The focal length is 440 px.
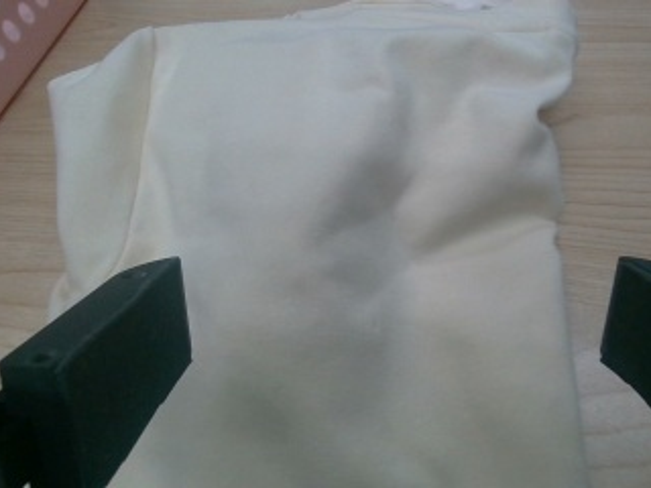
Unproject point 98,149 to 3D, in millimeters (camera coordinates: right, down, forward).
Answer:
(-84, -35, 170)

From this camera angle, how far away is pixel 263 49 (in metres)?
0.17

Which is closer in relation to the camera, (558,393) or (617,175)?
(558,393)

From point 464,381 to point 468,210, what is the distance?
0.203 ft

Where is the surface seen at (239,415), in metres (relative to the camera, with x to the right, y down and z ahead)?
(-0.023, 0.047, 0.122)

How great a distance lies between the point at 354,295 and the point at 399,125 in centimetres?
6.5

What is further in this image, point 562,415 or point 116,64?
point 116,64

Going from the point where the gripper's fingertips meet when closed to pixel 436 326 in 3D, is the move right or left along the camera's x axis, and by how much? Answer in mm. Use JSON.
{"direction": "right", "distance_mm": 22}

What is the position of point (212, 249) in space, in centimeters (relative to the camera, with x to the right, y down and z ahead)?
(-3.3, 0.2, 13.3)

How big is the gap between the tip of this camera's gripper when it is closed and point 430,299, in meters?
0.05

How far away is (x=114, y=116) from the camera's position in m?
0.17

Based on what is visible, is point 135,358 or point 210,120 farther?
point 210,120

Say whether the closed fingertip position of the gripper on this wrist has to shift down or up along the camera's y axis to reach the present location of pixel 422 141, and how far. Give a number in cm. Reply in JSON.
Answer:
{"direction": "up", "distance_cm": 4.5}

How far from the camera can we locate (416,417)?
0.438 feet

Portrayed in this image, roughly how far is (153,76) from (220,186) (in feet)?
0.23

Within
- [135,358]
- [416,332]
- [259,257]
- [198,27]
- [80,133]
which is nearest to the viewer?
[135,358]

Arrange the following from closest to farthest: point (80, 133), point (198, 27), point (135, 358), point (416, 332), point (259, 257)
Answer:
1. point (135, 358)
2. point (259, 257)
3. point (416, 332)
4. point (80, 133)
5. point (198, 27)

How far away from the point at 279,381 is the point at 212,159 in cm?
7.7

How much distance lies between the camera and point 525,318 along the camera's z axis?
0.15m

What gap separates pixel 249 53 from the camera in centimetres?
17.5

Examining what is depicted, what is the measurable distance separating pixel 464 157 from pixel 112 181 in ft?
0.42

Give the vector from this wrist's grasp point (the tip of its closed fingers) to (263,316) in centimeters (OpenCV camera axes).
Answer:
(-3.4, 1.4, 1.2)

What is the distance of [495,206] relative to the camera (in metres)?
0.16

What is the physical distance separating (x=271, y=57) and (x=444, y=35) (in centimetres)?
6.7

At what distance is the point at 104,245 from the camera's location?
16.2 centimetres

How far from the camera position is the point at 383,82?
0.16 m

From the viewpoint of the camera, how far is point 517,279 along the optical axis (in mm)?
156
